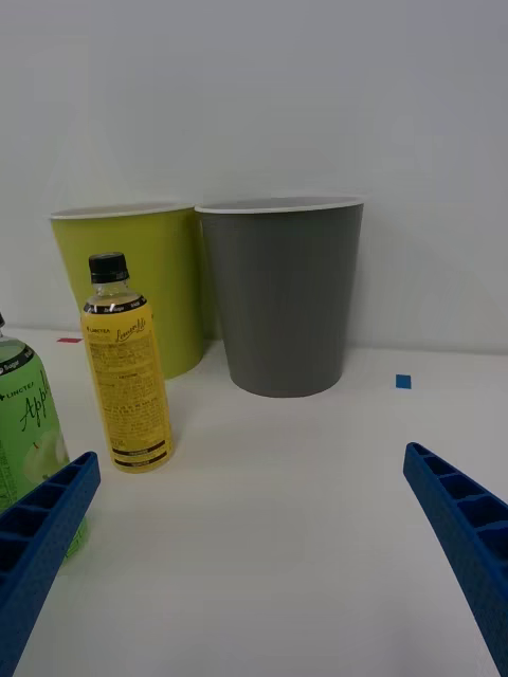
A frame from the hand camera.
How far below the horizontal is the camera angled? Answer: 23 degrees
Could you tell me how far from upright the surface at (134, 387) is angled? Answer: 0 degrees
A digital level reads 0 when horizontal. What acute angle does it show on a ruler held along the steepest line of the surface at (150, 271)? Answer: 84 degrees
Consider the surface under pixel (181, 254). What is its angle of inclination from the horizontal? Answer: 82 degrees
